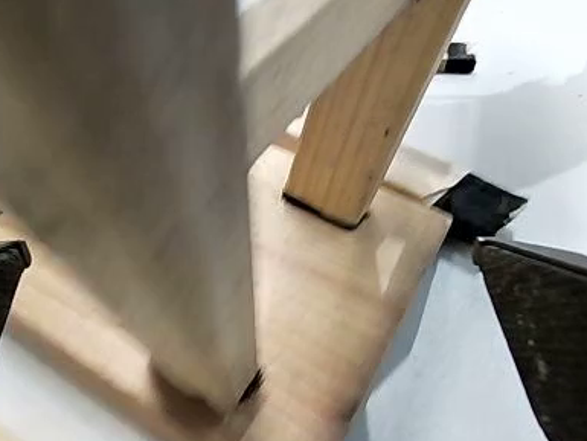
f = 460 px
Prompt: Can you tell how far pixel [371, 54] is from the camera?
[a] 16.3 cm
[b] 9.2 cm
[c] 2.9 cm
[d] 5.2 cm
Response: [a] 16.3 cm

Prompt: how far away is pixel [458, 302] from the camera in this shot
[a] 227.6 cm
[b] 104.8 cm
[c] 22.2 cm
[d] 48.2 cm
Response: [c] 22.2 cm

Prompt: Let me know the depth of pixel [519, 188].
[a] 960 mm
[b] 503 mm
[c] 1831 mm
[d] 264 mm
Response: [d] 264 mm

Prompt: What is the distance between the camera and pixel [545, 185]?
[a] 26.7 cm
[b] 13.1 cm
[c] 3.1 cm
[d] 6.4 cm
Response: [a] 26.7 cm

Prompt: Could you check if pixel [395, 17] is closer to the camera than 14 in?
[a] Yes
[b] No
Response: [a] Yes

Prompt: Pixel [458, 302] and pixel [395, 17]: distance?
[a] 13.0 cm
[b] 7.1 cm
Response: [a] 13.0 cm

